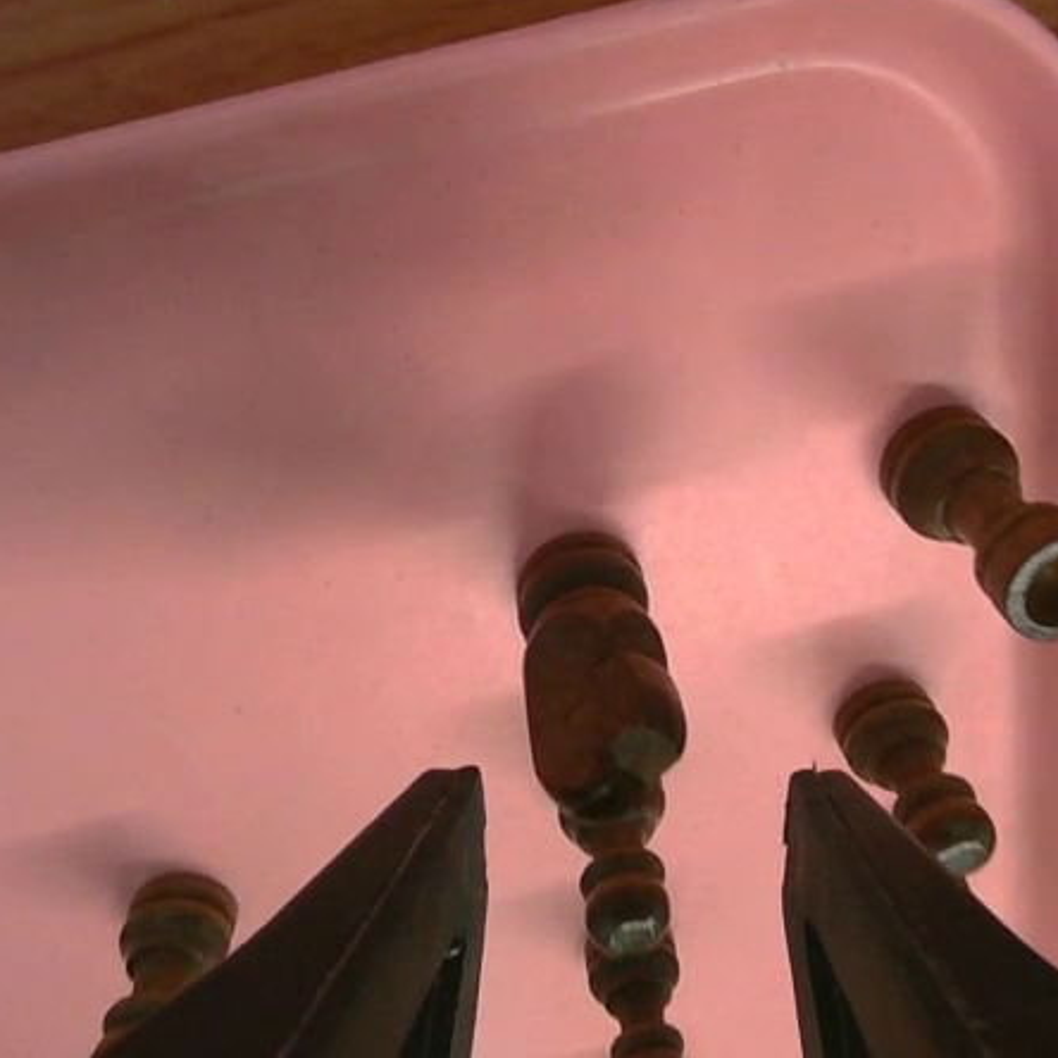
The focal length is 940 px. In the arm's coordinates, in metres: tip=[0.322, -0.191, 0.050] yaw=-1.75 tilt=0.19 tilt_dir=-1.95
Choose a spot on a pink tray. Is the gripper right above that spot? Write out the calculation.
Pink tray: at (251, 377)
Going straight down, the gripper lands at: (639, 826)
Offset right in the picture ≈ -0.038 m
Offset up in the picture ≈ 0.039 m
Picture right, in the arm's axes = (cos(yaw), sin(yaw)) = (cos(-1.75), sin(-1.75)) = (-0.178, -0.984)
Picture up, in the arm's axes = (-sin(yaw), cos(yaw)) = (0.984, -0.178)
Move = offset right × picture right + offset up × picture up = -0.038 × (-0.178, -0.984) + 0.039 × (0.984, -0.178) = (0.045, 0.030) m
Target = tip + move = (0.322, -0.191) + (0.045, 0.030) = (0.367, -0.161) m
Distance to move = √(0.045² + 0.030²) = 0.054 m
Lined up (within 0.02 m)? 0.054 ≥ 0.02, so no
